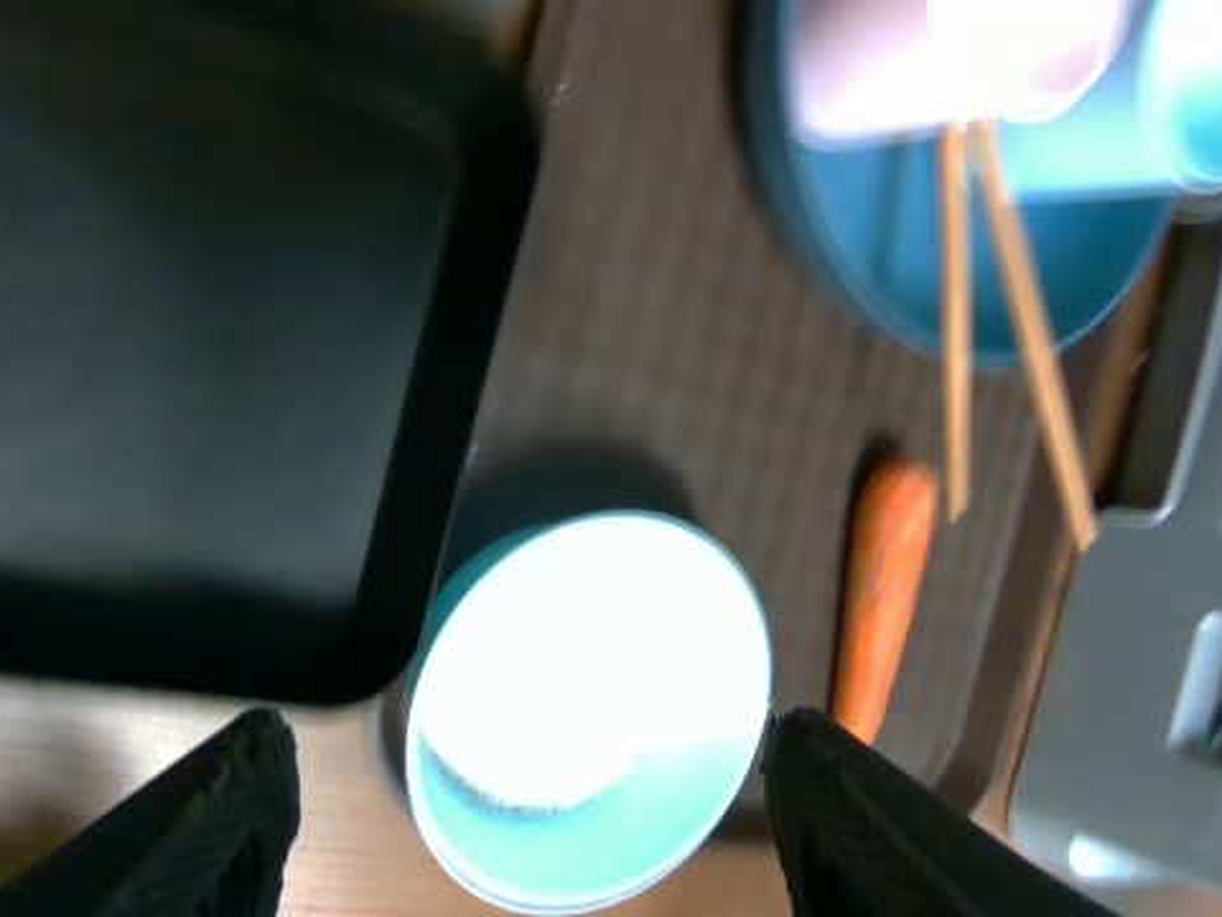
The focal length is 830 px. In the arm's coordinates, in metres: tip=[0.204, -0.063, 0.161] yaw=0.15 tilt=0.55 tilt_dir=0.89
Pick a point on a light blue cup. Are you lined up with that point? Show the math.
Light blue cup: at (1134, 138)
Where the gripper would land: (287, 518)
Gap right in the picture ≈ 0.253 m
Gap up in the picture ≈ 0.124 m
Picture right, in the arm's axes = (cos(yaw), sin(yaw)) = (cos(0.15), sin(0.15)) = (0.989, 0.149)
Picture up, in the arm's axes = (-sin(yaw), cos(yaw)) = (-0.149, 0.989)
Move = gap right · picture right + gap up · picture up = 0.253 · (0.989, 0.149) + 0.124 · (-0.149, 0.989) = (0.232, 0.160) m
Target = tip + move = (0.204, -0.063) + (0.232, 0.160) = (0.436, 0.097) m
Distance to move = √(0.232² + 0.160²) = 0.282 m
Lined up (within 0.02 m)? 0.282 ≥ 0.02, so no
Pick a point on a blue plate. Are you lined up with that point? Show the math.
Blue plate: at (851, 194)
Where the gripper would land: (287, 518)
Gap right in the picture ≈ 0.210 m
Gap up in the picture ≈ 0.115 m
Picture right, in the arm's axes = (cos(yaw), sin(yaw)) = (cos(0.15), sin(0.15)) = (0.989, 0.149)
Picture up, in the arm's axes = (-sin(yaw), cos(yaw)) = (-0.149, 0.989)
Move = gap right · picture right + gap up · picture up = 0.210 · (0.989, 0.149) + 0.115 · (-0.149, 0.989) = (0.191, 0.145) m
Target = tip + move = (0.204, -0.063) + (0.191, 0.145) = (0.395, 0.082) m
Distance to move = √(0.191² + 0.145²) = 0.240 m
Lined up (within 0.02 m)? 0.240 ≥ 0.02, so no
